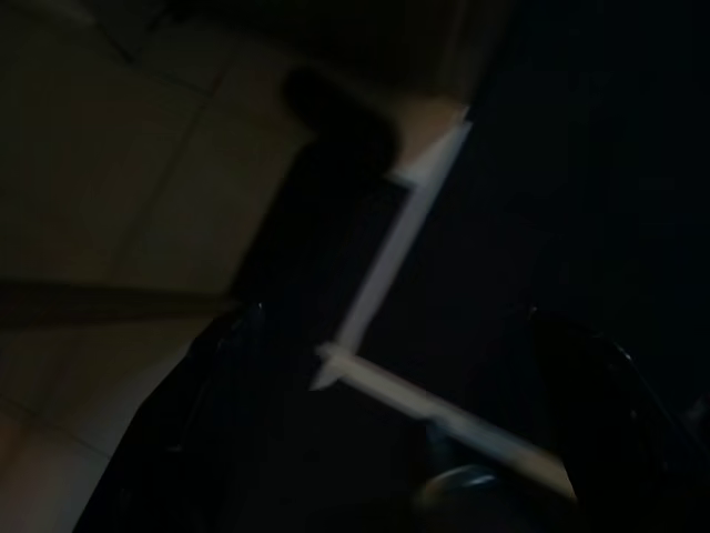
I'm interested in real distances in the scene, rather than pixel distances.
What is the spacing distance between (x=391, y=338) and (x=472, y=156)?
0.898ft

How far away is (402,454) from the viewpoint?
592mm

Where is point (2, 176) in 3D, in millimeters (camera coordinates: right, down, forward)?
(-625, -156, 788)

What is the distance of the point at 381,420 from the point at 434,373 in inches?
3.68

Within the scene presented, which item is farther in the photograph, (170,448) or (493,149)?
(493,149)

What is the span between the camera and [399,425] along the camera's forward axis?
1.954 feet

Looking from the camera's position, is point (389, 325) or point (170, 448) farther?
point (389, 325)

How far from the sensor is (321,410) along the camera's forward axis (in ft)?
1.977

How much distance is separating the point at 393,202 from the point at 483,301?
0.180 m

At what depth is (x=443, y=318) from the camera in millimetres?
604

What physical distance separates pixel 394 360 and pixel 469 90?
0.371m

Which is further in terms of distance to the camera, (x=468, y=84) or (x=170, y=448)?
(x=468, y=84)

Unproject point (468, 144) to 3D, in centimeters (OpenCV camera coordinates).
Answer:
(15.1, -16.7, 62.8)

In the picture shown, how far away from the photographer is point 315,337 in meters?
0.611

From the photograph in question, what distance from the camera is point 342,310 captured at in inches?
24.12

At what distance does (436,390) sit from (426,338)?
0.227 feet

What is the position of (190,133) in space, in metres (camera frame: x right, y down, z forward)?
(-0.252, -0.195, 0.670)

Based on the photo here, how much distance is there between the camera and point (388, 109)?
0.638m

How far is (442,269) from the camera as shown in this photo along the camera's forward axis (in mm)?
610

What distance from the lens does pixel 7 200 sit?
781mm

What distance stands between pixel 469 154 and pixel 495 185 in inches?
2.19
